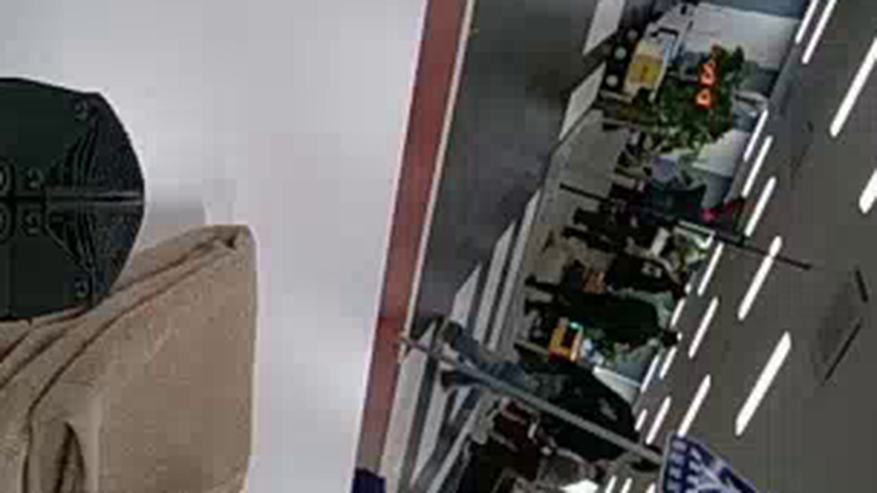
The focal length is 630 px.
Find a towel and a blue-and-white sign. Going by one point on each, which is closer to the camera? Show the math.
Towel: pixel (56, 428), depth ≈ 25.4 cm
Blue-and-white sign: pixel (702, 488), depth ≈ 293.5 cm
Compare the depths: 25.4 < 293.5
Answer: towel
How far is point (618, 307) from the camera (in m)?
6.965
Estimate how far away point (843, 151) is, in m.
6.487
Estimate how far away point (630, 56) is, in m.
8.044
